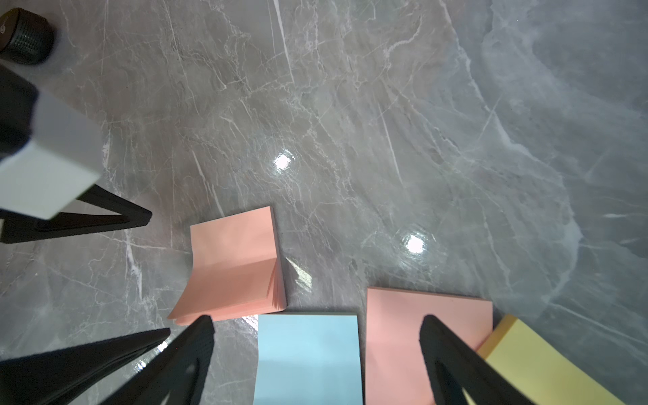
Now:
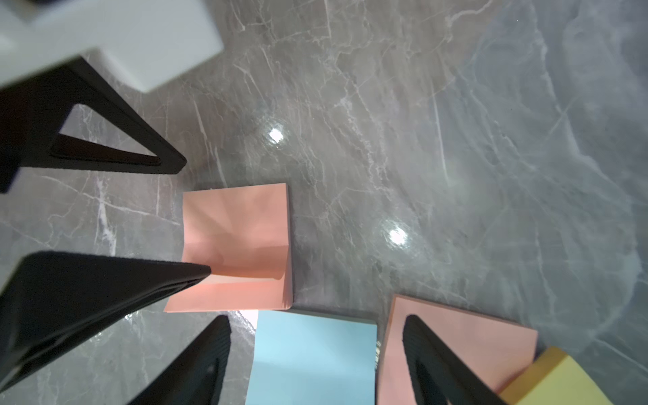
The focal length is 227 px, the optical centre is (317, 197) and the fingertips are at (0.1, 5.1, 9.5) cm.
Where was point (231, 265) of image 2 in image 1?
[231, 280]
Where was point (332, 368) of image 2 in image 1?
[323, 359]
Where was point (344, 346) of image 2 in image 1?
[330, 338]
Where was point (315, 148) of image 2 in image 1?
[291, 173]
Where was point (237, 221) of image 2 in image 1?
[233, 243]
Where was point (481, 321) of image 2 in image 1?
[444, 300]
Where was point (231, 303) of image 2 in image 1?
[233, 312]
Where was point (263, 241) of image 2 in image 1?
[255, 257]
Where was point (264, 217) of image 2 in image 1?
[255, 237]
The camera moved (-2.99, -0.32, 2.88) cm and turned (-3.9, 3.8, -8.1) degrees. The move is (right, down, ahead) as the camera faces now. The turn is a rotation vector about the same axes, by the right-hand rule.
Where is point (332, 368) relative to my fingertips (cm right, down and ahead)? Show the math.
Match in image 1: (323, 359)
Lens distortion: small
With the camera's turn undone = (323, 359) rotated by (3.9, -3.8, 8.1) degrees = (287, 336)
Shift in x = 287 - 332 = -45 px
Pixels from centre = 287 - 317 = -30 px
Depth = (focal length * move right - pixels from centre * move ahead) / shift = (227 * (-2.99) - (-30) * 2.88) / (-45) = (-678.73 - (-86.4)) / (-45) = -592.33 / (-45) = 13.2 cm
Right of the camera ≈ 0.9 cm
Down from the camera ≈ 9.3 cm
From the fingertips = (right, down, depth) - fingertips = (0.9, 9.3, 13.2) - (0.1, 5.1, 9.5) = (0.8, 4.2, 3.7) cm
Between the fingers? no
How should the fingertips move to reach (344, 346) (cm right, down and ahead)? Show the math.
Match in image 1: (330, 338)
Lens distortion: small
With the camera's turn undone = (330, 338) rotated by (3.9, -3.8, 8.1) degrees = (297, 317)
Shift in x = 297 - 344 = -47 px
Pixels from centre = 297 - 317 = -20 px
Depth = (focal length * move right - pixels from centre * move ahead) / shift = (227 * (-2.99) - (-20) * 2.88) / (-47) = (-678.73 - (-57.6)) / (-47) = -621.13 / (-47) = 13.2 cm
Right of the camera ≈ 1.6 cm
Down from the camera ≈ 8.1 cm
From the fingertips = (right, down, depth) - fingertips = (1.6, 8.1, 13.2) - (0.1, 5.1, 9.5) = (1.5, 3.0, 3.7) cm
Between the fingers? no
